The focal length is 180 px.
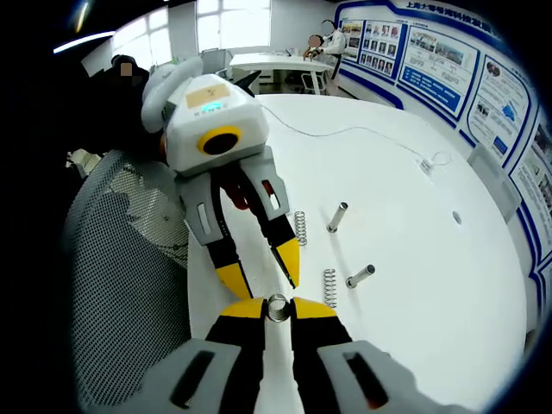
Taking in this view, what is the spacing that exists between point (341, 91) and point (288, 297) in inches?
171.93

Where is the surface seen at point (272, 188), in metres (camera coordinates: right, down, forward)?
(-0.006, -0.020, 0.154)

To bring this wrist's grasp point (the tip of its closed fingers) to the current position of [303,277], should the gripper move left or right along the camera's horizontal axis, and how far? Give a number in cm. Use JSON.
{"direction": "right", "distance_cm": 2.7}

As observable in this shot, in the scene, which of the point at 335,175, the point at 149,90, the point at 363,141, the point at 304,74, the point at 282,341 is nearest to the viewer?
the point at 149,90

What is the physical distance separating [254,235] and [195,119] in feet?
0.662

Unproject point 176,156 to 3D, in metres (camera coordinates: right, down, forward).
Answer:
(-0.064, -0.034, 0.096)

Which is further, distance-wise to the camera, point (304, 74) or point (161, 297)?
point (304, 74)

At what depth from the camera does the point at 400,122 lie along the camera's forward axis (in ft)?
1.969

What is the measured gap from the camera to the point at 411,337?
16.5 centimetres

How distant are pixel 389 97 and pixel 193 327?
130.89 inches

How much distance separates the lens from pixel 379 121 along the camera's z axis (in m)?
0.564

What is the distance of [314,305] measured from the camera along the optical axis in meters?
0.090

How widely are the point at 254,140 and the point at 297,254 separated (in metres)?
0.101

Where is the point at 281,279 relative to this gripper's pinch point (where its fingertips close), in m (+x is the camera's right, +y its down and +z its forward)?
(-0.001, 0.025, 0.100)

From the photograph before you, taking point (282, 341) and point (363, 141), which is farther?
point (363, 141)

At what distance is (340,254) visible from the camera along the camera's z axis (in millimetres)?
248

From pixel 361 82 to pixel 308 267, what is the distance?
12.589 ft

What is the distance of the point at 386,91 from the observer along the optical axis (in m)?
2.084

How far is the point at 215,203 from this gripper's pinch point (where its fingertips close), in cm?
9.3

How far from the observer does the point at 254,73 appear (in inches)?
19.02

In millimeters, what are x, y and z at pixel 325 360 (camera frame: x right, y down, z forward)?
(15, 50, 44)

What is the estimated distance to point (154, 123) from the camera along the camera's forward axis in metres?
0.086

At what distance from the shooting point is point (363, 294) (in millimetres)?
213

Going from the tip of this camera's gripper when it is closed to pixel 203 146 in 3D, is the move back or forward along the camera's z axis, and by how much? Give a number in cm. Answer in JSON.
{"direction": "back", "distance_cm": 3.1}

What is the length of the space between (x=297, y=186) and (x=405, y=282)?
0.251m

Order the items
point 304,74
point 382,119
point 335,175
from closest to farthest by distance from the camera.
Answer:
point 335,175 → point 382,119 → point 304,74

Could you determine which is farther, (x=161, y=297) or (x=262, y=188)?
(x=161, y=297)
